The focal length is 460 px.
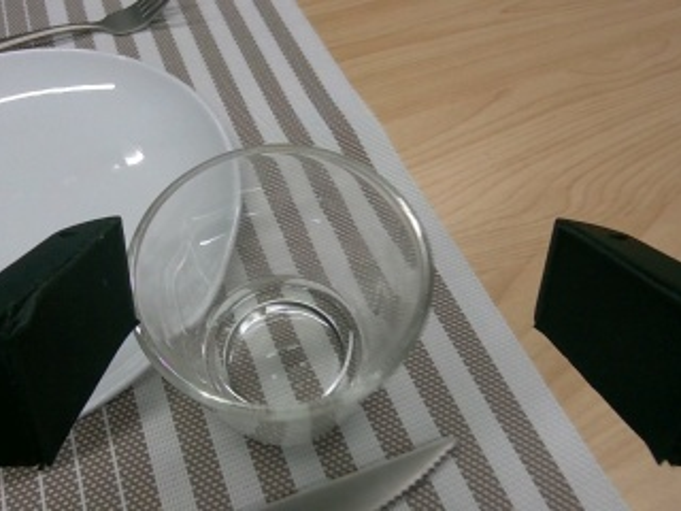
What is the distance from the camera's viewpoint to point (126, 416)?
168mm

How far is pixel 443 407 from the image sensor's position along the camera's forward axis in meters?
0.181

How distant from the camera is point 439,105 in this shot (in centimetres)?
26.3

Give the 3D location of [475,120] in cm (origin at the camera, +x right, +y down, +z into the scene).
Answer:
(7.4, -7.4, 26.0)

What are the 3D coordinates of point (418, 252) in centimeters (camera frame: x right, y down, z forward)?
(2.0, -0.1, 12.3)

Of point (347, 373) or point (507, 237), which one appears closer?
point (347, 373)

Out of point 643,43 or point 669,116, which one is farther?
point 643,43

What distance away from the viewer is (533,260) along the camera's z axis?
21.7 cm

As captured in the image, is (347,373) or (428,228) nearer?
(347,373)

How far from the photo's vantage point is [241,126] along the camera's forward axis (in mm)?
243

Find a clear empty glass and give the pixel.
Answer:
(281, 309)

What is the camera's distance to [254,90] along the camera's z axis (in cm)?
25.8

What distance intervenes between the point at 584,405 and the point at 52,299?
19.1 cm

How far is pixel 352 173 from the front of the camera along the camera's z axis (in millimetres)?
132

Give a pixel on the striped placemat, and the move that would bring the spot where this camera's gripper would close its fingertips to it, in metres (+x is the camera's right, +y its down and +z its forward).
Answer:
(496, 352), offset (0.067, 0.044, 0.086)

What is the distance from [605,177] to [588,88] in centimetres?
6.7

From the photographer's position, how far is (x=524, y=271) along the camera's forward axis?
0.704ft

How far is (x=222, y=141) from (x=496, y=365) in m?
0.154

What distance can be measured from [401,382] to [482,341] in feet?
0.128
